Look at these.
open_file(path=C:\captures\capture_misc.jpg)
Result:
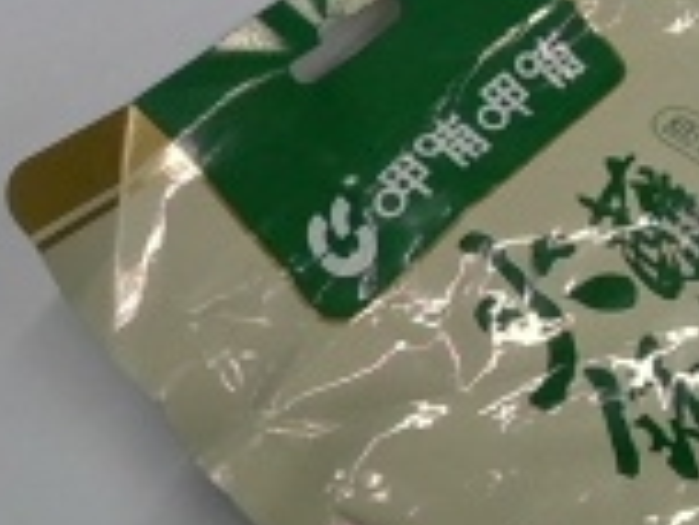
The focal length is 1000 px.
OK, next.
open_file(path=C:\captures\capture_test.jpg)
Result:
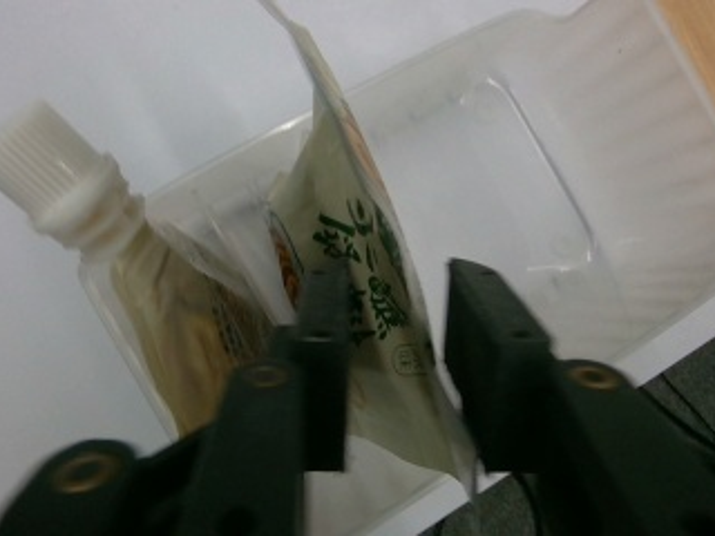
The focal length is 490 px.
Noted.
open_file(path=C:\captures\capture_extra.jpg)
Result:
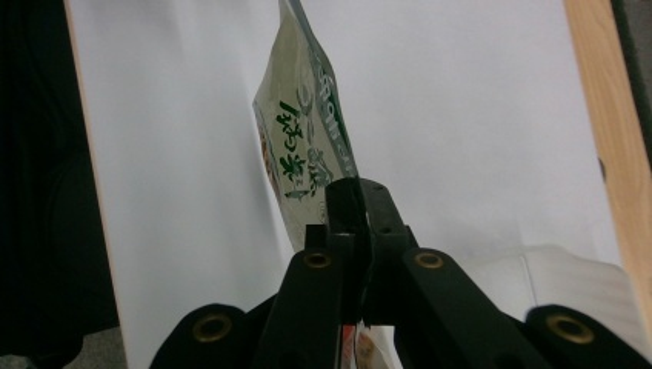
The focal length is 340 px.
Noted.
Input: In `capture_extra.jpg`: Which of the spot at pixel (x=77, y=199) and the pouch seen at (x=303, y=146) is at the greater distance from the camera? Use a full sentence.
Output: When the spot at pixel (x=77, y=199) and the pouch seen at (x=303, y=146) are compared by camera distance, the farther is the spot at pixel (x=77, y=199).
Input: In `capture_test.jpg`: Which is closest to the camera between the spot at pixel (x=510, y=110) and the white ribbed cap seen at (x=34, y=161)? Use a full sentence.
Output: Of the spot at pixel (x=510, y=110) and the white ribbed cap seen at (x=34, y=161), the camera is closer to the white ribbed cap seen at (x=34, y=161).
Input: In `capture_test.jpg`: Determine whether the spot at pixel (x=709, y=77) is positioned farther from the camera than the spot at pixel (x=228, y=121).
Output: yes
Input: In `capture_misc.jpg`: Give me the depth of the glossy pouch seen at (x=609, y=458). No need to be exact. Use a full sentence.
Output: The camera is separated from the glossy pouch seen at (x=609, y=458) by 14 centimetres.
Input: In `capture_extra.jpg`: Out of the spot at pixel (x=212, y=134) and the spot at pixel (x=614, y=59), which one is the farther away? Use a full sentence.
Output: Of the spot at pixel (x=212, y=134) and the spot at pixel (x=614, y=59), the camera is farther from the spot at pixel (x=614, y=59).
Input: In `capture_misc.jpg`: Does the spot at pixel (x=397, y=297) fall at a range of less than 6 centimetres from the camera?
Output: no
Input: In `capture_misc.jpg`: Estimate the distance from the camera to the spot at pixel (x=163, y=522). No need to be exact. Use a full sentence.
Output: Measured from the camera, the spot at pixel (x=163, y=522) is 15 centimetres away.
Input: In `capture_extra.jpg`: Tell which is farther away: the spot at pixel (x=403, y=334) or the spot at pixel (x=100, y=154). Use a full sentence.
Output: Ranking the spot at pixel (x=403, y=334) and the spot at pixel (x=100, y=154) by depth, the farther comes out as the spot at pixel (x=100, y=154).
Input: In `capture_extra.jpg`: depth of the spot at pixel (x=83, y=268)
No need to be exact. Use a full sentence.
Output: The spot at pixel (x=83, y=268) has a depth from the camera of 37 centimetres.
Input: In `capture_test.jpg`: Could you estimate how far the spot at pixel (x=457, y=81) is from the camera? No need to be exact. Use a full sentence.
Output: The spot at pixel (x=457, y=81) appears at a camera distance of 27 centimetres.
